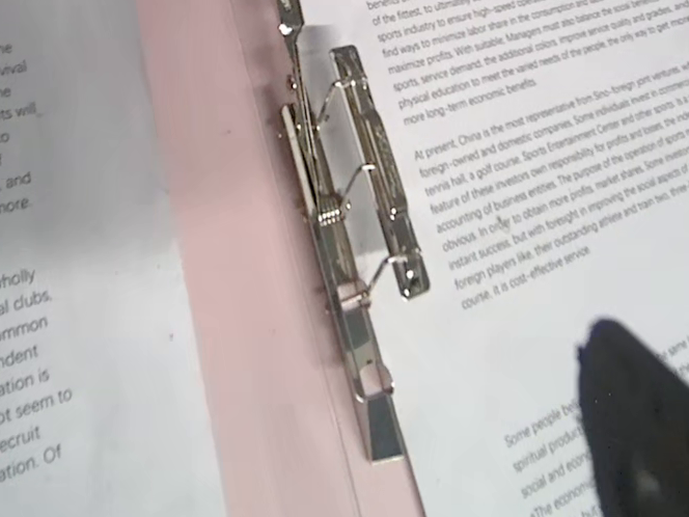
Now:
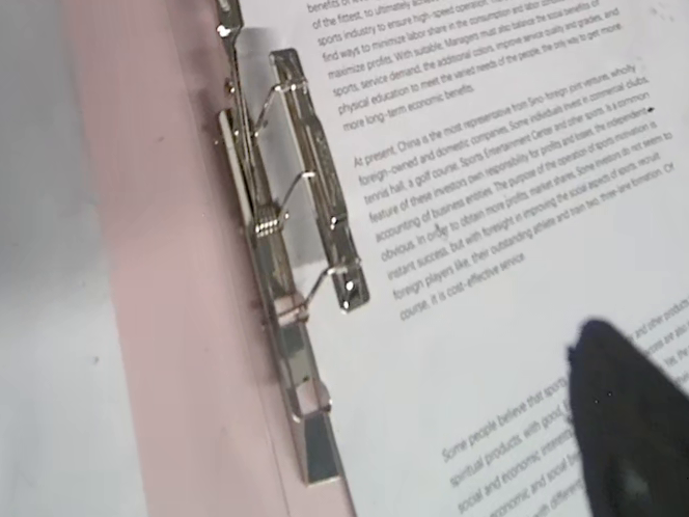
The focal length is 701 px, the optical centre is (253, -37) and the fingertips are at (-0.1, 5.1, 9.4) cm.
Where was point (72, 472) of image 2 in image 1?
[151, 438]
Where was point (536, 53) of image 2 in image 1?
[602, 46]
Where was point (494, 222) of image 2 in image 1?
[558, 215]
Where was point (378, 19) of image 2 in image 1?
[437, 14]
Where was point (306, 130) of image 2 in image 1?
[366, 125]
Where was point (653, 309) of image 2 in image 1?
out of view
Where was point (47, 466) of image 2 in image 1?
[129, 431]
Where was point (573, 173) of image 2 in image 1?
[641, 168]
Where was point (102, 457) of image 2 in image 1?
[178, 425]
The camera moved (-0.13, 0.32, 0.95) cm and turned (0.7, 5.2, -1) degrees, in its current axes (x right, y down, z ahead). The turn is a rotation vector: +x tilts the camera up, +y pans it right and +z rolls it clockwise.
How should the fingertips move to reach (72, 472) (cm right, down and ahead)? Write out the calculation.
In image 1: (151, 438)
Lens distortion: small
Without the rotation = (151, 438) rotated by (-0.7, -5.2, 1) degrees = (75, 457)
Disparity in y = 457 - 472 = -15 px
Pixels from centre = 457 - (-37) = 494 px
Depth = (focal length * move down - pixels from centre * move ahead) / disparity = (701 * 0.32 - 494 * 0.95) / (-15) = (224.32 - 469.3) / (-15) = -244.98 / (-15) = 16.3 cm
Right of the camera ~ -4.2 cm
Down from the camera ~ 11.1 cm
Offset = (right, down, depth) - fingertips = (-4.2, 11.1, 16.3) - (-0.1, 5.1, 9.4) = (-4.1, 6.0, 6.9) cm
Between the fingers? no
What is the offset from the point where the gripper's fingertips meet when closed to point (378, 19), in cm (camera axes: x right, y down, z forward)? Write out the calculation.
In image 1: (437, 14)
Lens distortion: small
Without the rotation = (437, 14) rotated by (-0.7, -5.2, 1) degrees = (370, 24)
Disparity in x = 370 - 378 = -8 px, too small to triangulate
Depth by eye ~ 25.0 cm
Right of the camera = (x - centre x) * depth / focal length = (378 - 253) * 25.0 / 701 = 4.5 cm
Down from the camera = (y - centre y) * depth / focal length = (19 - (-37)) * 25.0 / 701 = 2.0 cm
Offset = (right, down, depth) - fingertips = (4.5, 2.0, 25.0) - (-0.1, 5.1, 9.4) = (4.6, -3.1, 15.6) cm
Between the fingers? no
